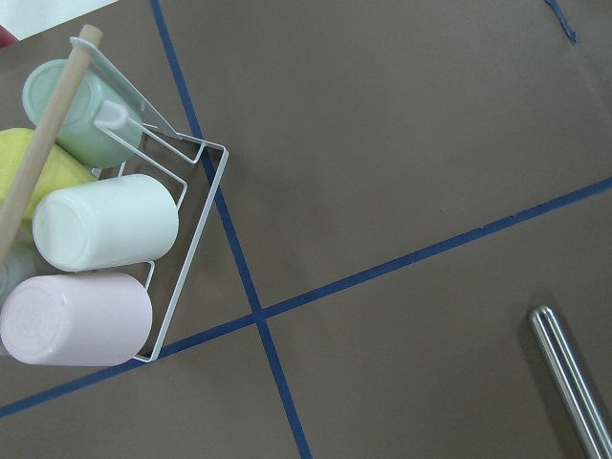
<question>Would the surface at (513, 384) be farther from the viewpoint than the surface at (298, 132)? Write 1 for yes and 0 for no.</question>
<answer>0</answer>
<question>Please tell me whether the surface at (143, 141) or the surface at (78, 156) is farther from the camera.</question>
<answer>the surface at (143, 141)</answer>
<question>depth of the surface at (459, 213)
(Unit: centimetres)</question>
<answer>43.6 centimetres</answer>
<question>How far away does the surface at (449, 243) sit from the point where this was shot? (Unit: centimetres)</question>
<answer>43.2 centimetres</answer>
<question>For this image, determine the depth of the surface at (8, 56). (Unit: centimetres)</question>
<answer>52.1 centimetres</answer>
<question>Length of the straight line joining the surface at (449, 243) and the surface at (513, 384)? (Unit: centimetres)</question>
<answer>14.0 centimetres</answer>
